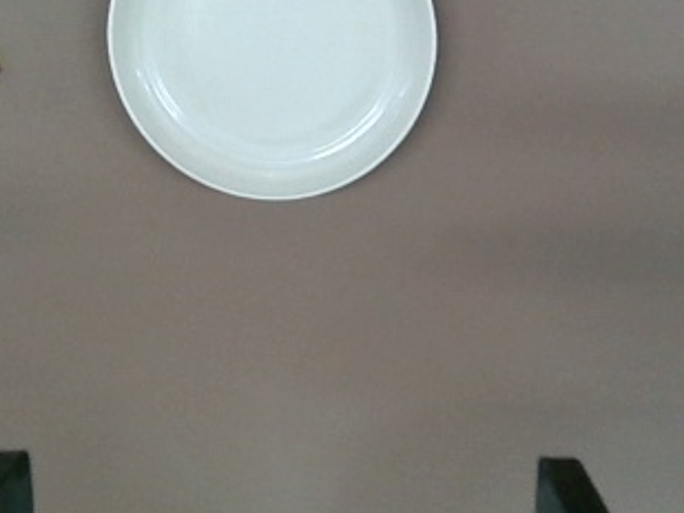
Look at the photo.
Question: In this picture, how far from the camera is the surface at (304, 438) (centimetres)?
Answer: The surface at (304, 438) sits about 64.9cm away.

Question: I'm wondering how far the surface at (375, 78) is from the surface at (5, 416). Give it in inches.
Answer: Around 14.5in, point to point.

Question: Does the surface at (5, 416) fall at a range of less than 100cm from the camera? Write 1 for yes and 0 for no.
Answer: 1

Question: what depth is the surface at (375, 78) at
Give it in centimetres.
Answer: Somewhere near 53.4cm.

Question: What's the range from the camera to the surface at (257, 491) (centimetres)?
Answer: Somewhere near 66.9cm.

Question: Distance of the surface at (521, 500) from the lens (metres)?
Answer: Estimated at 0.672m.

